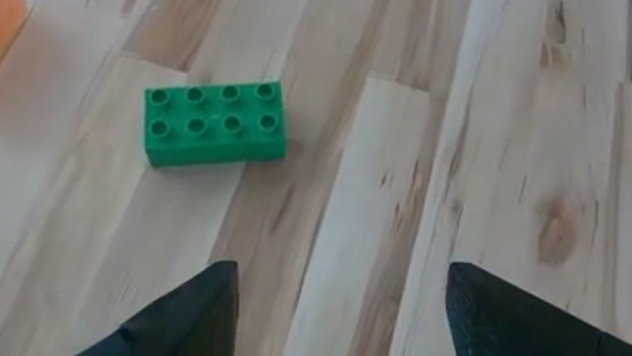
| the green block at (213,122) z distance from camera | 24.8 cm |
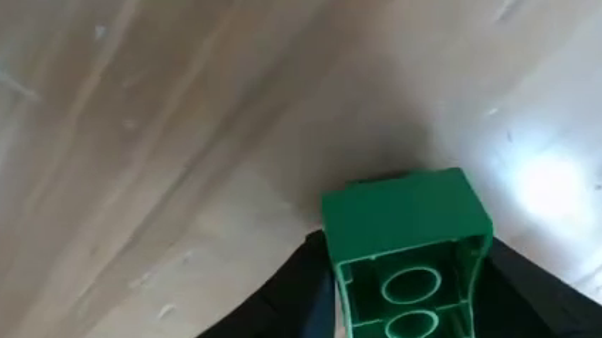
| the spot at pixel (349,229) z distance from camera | 9.1 cm |
